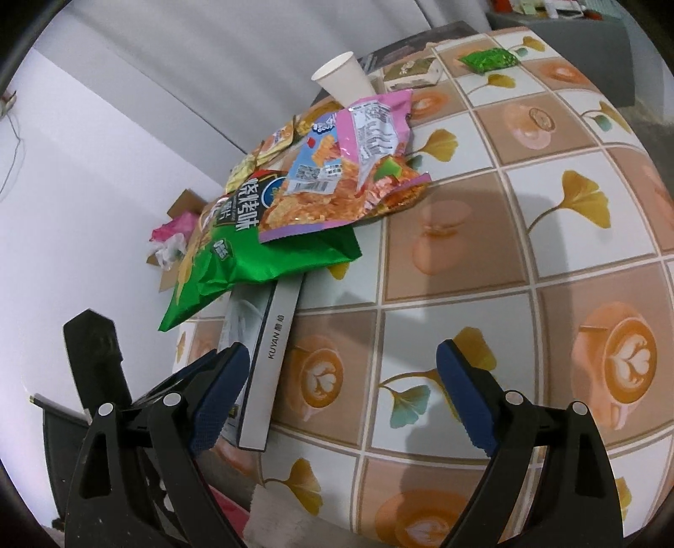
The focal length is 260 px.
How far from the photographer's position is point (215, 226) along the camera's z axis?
22.2 centimetres

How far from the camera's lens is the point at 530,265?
121 millimetres

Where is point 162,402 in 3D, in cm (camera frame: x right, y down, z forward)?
(-5.8, 4.0, 6.1)

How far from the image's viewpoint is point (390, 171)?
0.575ft

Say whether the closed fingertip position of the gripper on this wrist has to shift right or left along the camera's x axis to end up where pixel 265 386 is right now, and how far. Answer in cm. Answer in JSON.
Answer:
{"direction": "left", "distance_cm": 6.1}

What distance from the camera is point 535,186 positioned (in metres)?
0.133

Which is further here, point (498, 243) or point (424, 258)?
point (424, 258)

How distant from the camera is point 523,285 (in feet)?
0.392

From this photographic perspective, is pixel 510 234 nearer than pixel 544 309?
No

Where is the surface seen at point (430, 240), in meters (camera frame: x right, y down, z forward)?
(0.060, -0.027, 0.171)

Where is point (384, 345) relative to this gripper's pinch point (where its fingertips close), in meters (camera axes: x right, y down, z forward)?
(0.024, 0.005, 0.030)

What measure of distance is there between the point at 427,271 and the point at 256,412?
158mm

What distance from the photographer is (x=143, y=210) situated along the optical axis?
45.95 inches

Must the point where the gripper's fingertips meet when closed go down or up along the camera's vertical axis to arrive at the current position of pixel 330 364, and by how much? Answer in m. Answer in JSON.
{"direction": "down", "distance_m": 0.024}

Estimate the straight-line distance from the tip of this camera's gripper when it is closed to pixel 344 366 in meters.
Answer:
0.046

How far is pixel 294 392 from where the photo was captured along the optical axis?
18.4cm

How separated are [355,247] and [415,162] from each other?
98mm

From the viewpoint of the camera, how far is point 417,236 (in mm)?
179

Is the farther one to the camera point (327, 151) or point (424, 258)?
point (327, 151)

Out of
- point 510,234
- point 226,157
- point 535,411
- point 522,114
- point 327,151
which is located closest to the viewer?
point 535,411

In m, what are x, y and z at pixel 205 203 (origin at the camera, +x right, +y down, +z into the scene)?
(-0.728, -0.398, 1.188)

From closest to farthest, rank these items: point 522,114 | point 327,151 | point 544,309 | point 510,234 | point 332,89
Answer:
point 544,309, point 510,234, point 522,114, point 327,151, point 332,89

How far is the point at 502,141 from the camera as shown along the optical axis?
16.3 cm

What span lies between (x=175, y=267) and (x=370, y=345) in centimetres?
125.8

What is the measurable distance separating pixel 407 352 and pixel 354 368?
0.126ft

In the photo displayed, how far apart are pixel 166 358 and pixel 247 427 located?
4.784 feet

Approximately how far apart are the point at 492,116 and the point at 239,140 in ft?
4.432
